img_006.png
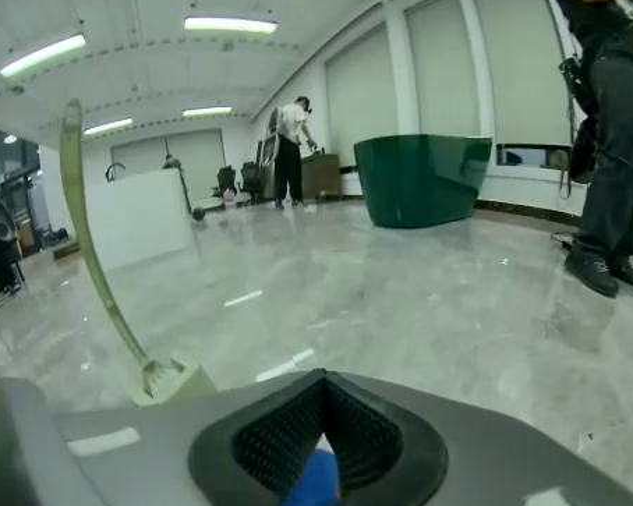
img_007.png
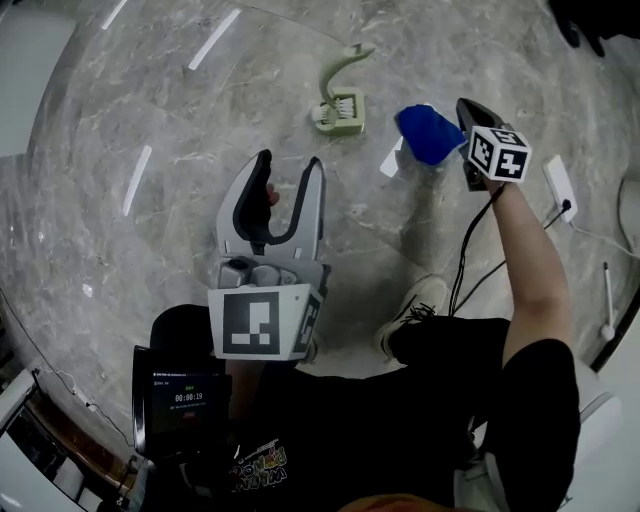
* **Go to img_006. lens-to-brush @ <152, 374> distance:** 20.7 centimeters.
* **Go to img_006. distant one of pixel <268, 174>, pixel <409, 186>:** Pixel <268, 174>.
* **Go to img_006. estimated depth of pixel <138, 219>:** 121.0 centimeters.
